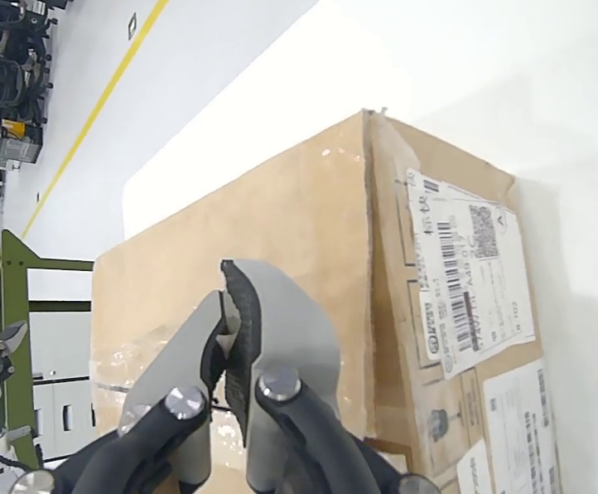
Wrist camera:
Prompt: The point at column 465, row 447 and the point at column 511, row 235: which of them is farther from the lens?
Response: The point at column 511, row 235

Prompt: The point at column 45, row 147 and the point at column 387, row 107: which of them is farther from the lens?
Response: The point at column 45, row 147

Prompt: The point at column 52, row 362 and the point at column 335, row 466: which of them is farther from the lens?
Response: The point at column 52, row 362

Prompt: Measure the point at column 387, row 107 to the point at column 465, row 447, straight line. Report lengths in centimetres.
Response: 26.5 cm

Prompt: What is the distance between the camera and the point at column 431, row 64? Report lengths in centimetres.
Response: 31.5 cm

